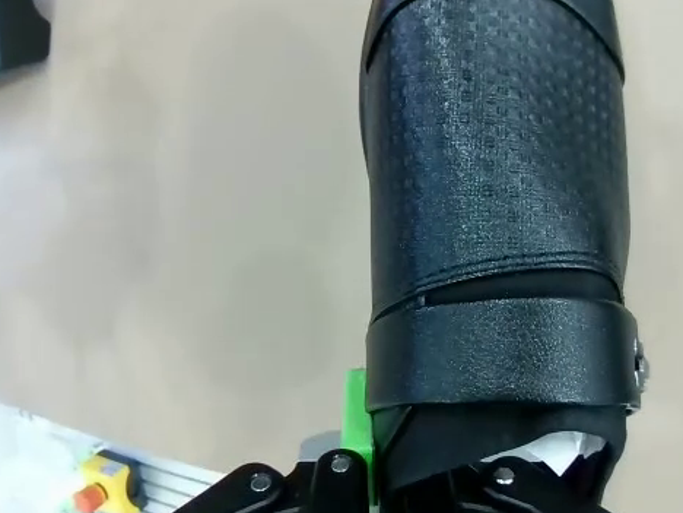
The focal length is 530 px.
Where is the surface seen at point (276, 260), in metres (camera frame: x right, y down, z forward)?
(-0.048, 0.003, 0.388)

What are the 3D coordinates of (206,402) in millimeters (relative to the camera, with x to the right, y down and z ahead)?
(-117, 125, 435)

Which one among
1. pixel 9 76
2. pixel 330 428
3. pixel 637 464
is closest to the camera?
pixel 637 464

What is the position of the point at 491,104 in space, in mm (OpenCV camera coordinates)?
(30, -31, 102)

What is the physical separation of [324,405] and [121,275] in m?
0.215

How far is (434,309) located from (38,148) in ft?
1.670

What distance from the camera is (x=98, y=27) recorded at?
0.421 meters

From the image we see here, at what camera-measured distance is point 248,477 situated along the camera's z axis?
99 mm

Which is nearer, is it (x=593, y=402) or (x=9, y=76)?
(x=593, y=402)

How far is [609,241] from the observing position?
0.100 m

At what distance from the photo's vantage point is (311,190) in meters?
0.369

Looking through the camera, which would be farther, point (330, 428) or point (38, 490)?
point (38, 490)

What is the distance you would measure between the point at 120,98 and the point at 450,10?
0.392 m

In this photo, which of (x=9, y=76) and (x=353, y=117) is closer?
(x=353, y=117)

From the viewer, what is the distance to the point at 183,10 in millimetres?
385

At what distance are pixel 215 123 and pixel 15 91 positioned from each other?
11.11 inches

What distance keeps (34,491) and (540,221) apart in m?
0.819

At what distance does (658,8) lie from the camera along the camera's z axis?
0.264 m

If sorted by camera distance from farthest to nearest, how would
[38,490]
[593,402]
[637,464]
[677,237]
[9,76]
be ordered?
[38,490] → [9,76] → [637,464] → [677,237] → [593,402]

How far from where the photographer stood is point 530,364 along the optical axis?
8.9cm

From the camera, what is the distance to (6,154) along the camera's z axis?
1.621 ft

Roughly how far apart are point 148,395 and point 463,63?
1.465ft

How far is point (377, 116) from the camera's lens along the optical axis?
0.386 ft
